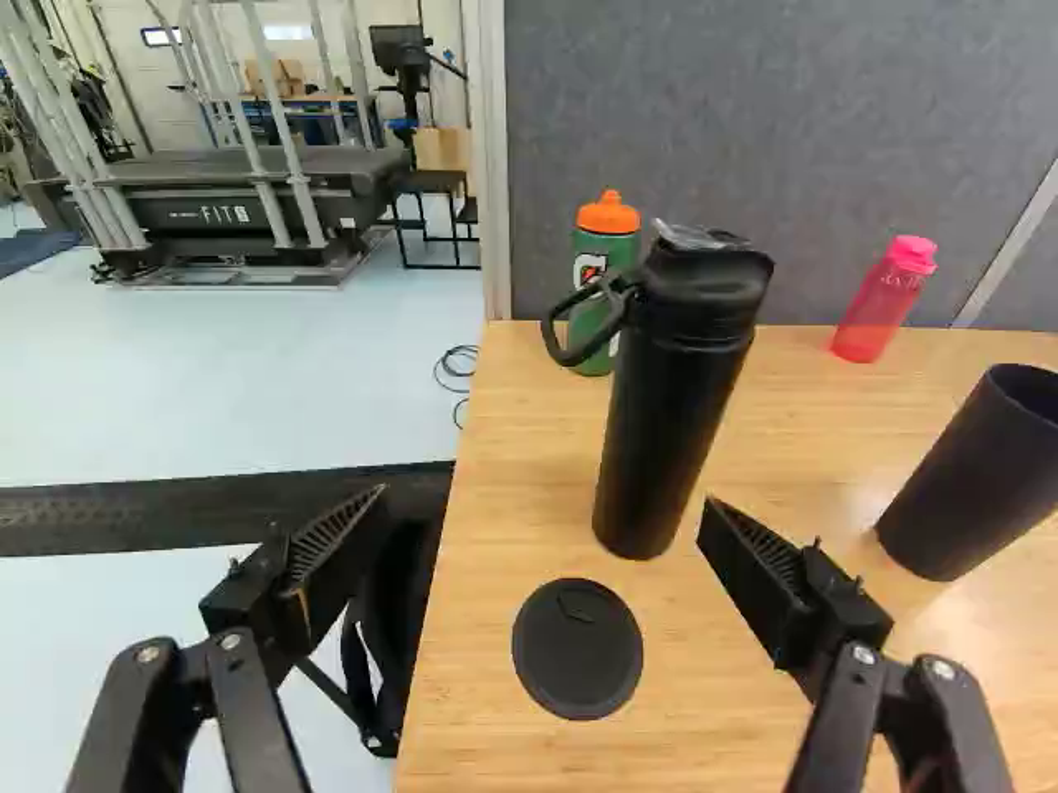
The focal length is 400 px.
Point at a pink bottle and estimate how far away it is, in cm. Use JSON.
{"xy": [890, 288], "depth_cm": 51.4}
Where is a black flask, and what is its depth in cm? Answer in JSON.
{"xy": [685, 306], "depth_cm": 19.0}
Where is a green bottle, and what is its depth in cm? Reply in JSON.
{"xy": [607, 223], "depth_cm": 41.4}
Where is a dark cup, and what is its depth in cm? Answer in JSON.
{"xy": [982, 486], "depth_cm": 26.4}
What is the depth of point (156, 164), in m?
2.322
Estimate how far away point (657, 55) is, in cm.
47.0
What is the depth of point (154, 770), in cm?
8.1
